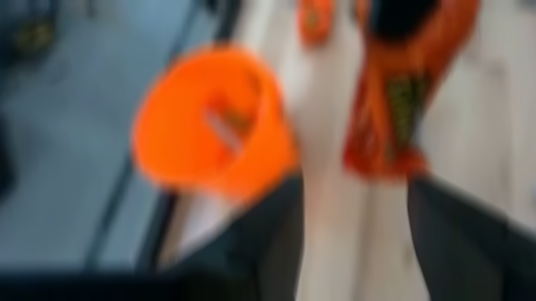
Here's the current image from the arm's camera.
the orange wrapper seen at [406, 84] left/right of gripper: right
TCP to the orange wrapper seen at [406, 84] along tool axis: 0.006 m
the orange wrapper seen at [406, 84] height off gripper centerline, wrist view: up: 0.029 m
